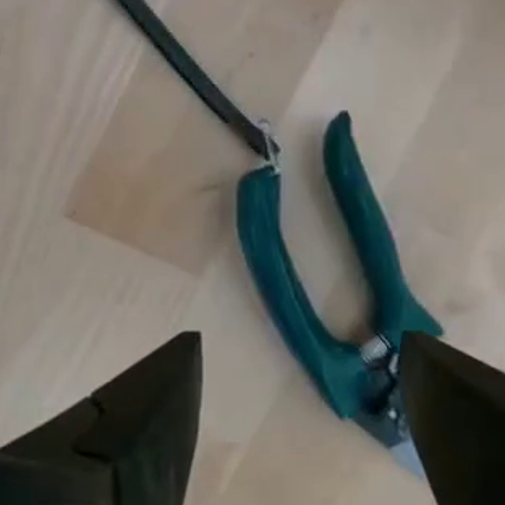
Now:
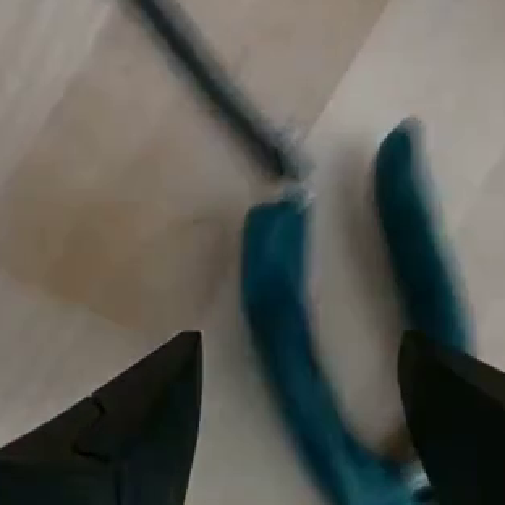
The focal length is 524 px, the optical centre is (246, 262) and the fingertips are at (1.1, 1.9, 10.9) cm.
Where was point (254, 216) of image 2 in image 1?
[244, 183]
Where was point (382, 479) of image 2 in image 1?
[345, 354]
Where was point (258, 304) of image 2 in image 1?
[250, 242]
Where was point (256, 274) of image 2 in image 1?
[247, 223]
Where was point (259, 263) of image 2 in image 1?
[249, 215]
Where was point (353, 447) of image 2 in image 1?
[325, 338]
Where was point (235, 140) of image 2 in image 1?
[227, 130]
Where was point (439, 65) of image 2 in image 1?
[369, 64]
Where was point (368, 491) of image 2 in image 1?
[335, 363]
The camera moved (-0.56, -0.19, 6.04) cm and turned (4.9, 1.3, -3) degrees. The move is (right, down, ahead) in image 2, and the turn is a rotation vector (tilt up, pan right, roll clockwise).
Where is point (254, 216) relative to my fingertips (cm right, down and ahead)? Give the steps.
Match in image 1: (244, 183)
Lens distortion: small
Without the rotation = (244, 183) rotated by (-4.9, -1.3, 3) degrees = (235, 228)
Disparity in x = 235 - 254 = -19 px
Pixels from centre = 235 - 246 = -11 px
Depth = (focal length * move right - pixels from centre * move ahead) / disparity = (524 * (-0.56) - (-11) * 6.04) / (-19) = (-293.44 - (-66.44)) / (-19) = -227 / (-19) = 11.9 cm
Right of the camera = (x - centre x) * depth / focal length = (254 - 246) * 11.9 / 524 = 0.2 cm
Down from the camera = (y - centre y) * depth / focal length = (216 - 262) * 11.9 / 524 = -1.0 cm
Offset = (right, down, depth) - fingertips = (0.2, -1.0, 11.9) - (1.1, 1.9, 10.9) = (-0.9, -2.9, 1.0) cm
Between the fingers? no
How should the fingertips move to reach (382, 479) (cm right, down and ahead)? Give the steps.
Match in image 1: (345, 354)
Lens distortion: small
Without the rotation = (345, 354) rotated by (-4.9, -1.3, 3) degrees = (328, 405)
Disparity in y = 405 - 479 = -74 px
Pixels from centre = 405 - 262 = 143 px
Depth = (focal length * move down - pixels from centre * move ahead) / disparity = (524 * (-0.19) - 143 * 6.04) / (-74) = (-99.56 - 863.72) / (-74) = -963.28 / (-74) = 13.0 cm
Right of the camera = (x - centre x) * depth / focal length = (382 - 246) * 13.0 / 524 = 3.4 cm
Down from the camera = (y - centre y) * depth / focal length = (479 - 262) * 13.0 / 524 = 5.4 cm
Offset = (right, down, depth) - fingertips = (3.4, 5.4, 13.0) - (1.1, 1.9, 10.9) = (2.3, 3.5, 2.1) cm
Between the fingers? no
